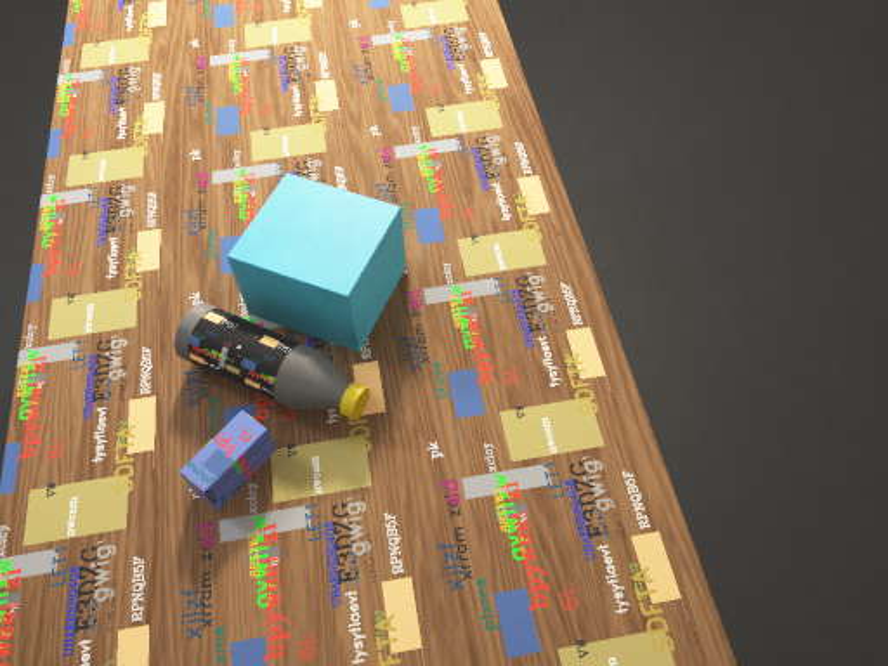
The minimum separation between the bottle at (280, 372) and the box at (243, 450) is 3 centimetres.
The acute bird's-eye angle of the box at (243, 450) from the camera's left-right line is 52 degrees.
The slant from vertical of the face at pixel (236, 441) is 90 degrees.
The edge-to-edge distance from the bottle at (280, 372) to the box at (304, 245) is 2 centimetres.
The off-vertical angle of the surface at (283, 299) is 0 degrees.
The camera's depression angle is 56 degrees.
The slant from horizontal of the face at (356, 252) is 0 degrees.
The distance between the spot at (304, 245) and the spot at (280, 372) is 12 centimetres.
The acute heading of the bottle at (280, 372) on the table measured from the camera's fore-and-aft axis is 62 degrees.
